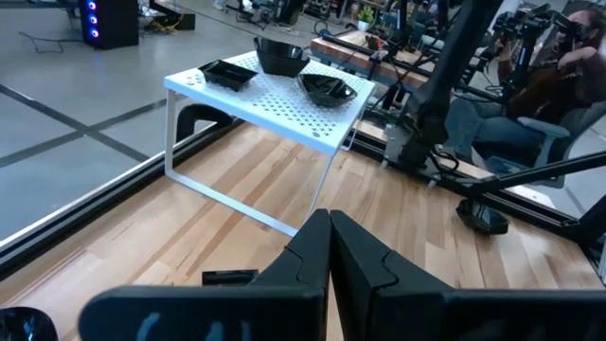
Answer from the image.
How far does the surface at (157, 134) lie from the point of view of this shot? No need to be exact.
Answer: Close to 204 centimeters.
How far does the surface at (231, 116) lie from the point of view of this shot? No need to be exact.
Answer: Close to 62 centimeters.
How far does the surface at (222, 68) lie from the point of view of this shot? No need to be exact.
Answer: Close to 42 centimeters.
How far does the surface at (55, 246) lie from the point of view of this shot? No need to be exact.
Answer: Close to 33 centimeters.
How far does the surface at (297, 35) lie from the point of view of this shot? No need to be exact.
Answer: Close to 504 centimeters.
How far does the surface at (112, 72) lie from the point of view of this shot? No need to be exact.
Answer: Close to 262 centimeters.
